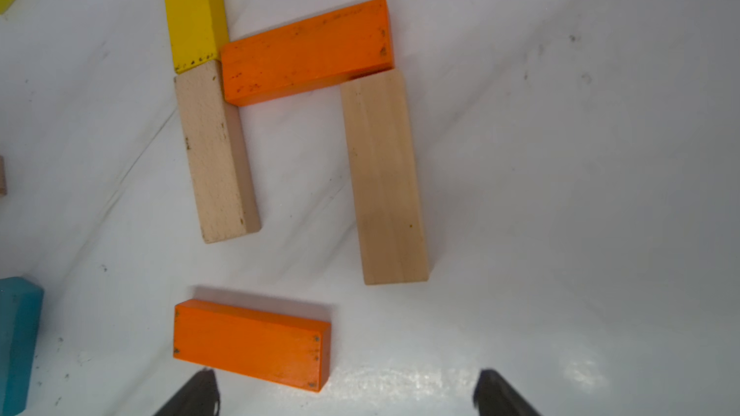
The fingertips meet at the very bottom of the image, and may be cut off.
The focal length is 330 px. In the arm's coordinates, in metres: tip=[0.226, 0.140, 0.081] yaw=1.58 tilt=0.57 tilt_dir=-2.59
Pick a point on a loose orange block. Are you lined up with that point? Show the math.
Loose orange block: pixel (250, 343)
Going straight down, the gripper lands at: (390, 316)
Gap right in the picture ≈ -0.069 m
Gap up in the picture ≈ -0.014 m
Picture right, in the arm's axes = (cos(yaw), sin(yaw)) = (cos(1.58), sin(1.58)) = (-0.009, 1.000)
Picture up, in the arm's axes = (-sin(yaw), cos(yaw)) = (-1.000, -0.009)
Move = gap right × picture right + gap up × picture up = -0.069 × (-0.009, 1.000) + (-0.014) × (-1.000, -0.009) = (0.015, -0.069) m
Goal = tip + move = (0.226, 0.140) + (0.015, -0.069) = (0.241, 0.071) m
Distance to move = √(0.015² + (-0.069)²) = 0.071 m
Lined up (within 0.02 m)? 0.071 ≥ 0.02, so no
